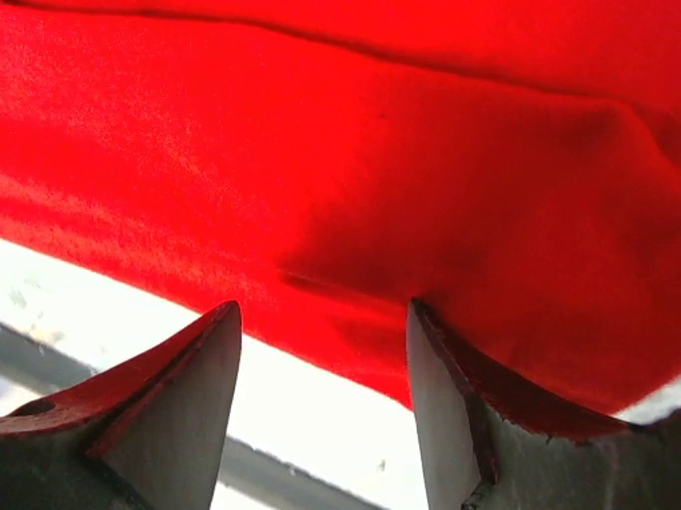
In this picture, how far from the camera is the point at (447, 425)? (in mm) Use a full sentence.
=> From the viewpoint of this photo, the point at (447, 425) is 92 millimetres away.
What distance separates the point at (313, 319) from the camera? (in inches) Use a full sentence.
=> The point at (313, 319) appears at a camera distance of 6.3 inches.
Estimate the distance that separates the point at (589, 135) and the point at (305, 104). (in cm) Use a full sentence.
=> The real-world distance between the point at (589, 135) and the point at (305, 104) is approximately 5.7 centimetres.
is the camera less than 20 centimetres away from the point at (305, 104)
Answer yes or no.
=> yes
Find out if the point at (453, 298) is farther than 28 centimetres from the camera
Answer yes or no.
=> no
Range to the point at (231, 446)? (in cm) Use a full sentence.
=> The distance between the lens and the point at (231, 446) is 33.4 centimetres.
